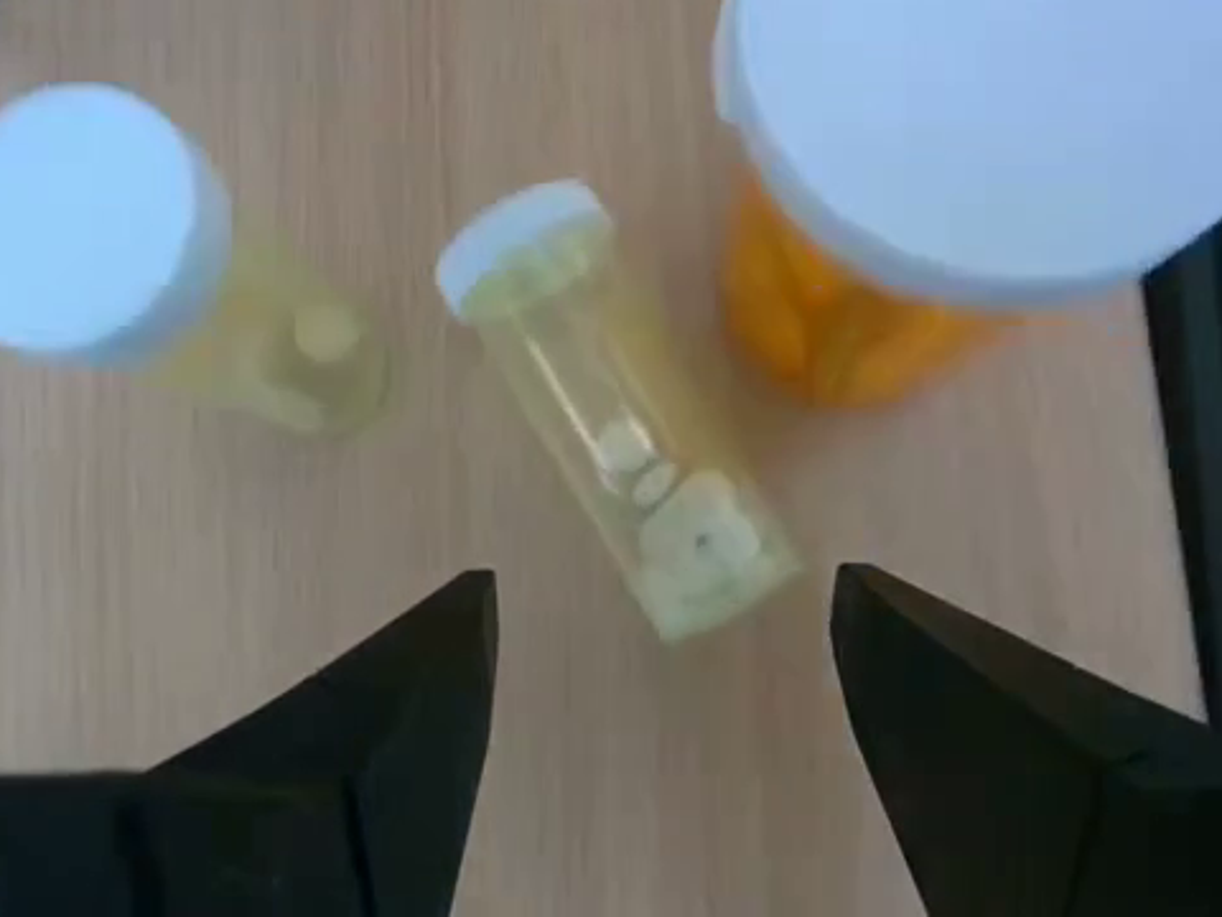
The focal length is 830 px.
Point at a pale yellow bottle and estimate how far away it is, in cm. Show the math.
Pixel: (95, 268)
Endpoints: (138, 370), (199, 149)
Apparent span = sqrt((199 - 138)**2 + (370 - 149)**2) = 229 px
Actual span ~ 2.3 cm
Distance = focal length * actual span / apparent span = 830 * 2.3 / 229 = 8.3 cm
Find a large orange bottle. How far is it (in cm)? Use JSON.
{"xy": [1004, 143], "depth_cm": 6.7}
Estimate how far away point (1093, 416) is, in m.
0.169
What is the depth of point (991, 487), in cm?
16.9
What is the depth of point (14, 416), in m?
0.193
